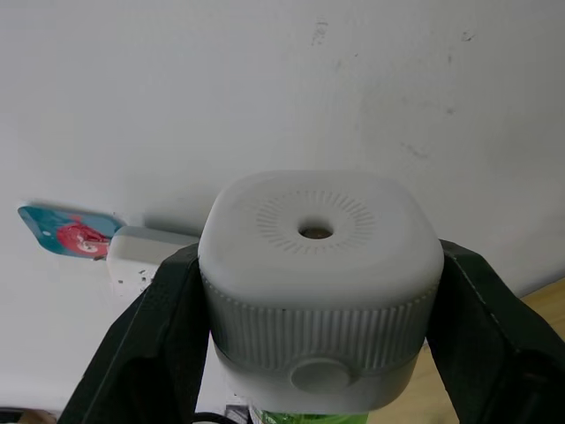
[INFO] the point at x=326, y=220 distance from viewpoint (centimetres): 8.5
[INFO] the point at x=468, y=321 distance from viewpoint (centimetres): 6.8
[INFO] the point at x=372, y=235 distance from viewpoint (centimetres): 7.7
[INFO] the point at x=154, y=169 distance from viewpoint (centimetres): 23.1
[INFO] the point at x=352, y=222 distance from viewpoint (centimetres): 8.2
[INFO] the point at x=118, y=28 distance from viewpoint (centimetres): 16.6
